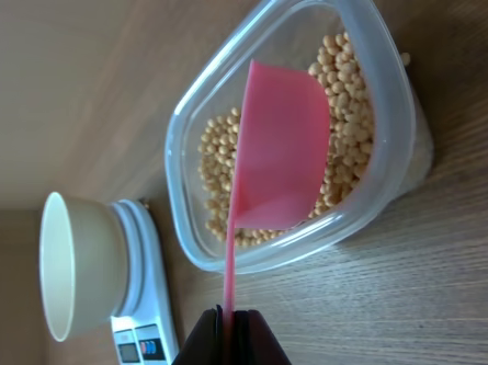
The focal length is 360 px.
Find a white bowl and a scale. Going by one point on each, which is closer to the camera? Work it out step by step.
White bowl: at (84, 273), depth ≈ 34.3 cm
Scale: at (140, 321), depth ≈ 40.6 cm
Depths: 34.3 < 40.6
Closer: white bowl
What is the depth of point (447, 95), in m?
0.171
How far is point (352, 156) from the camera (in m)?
0.175
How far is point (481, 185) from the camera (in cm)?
15.9
